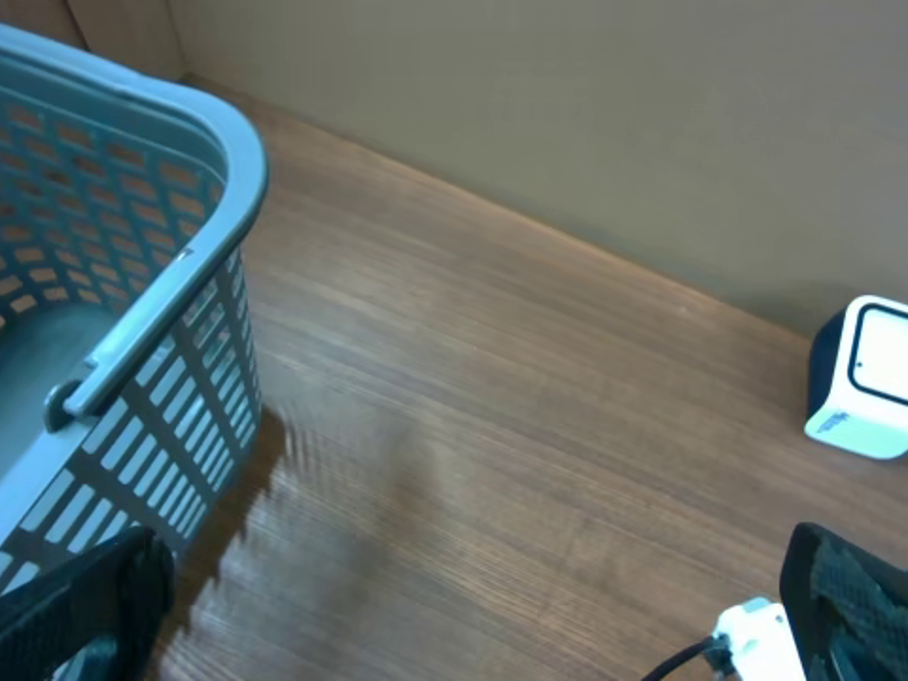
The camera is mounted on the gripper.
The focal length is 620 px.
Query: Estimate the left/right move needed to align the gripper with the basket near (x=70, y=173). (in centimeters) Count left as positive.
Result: 25.6
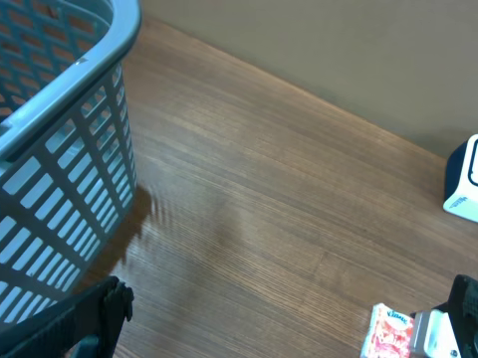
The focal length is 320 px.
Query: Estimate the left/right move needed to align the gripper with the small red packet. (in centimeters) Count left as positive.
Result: -12.5
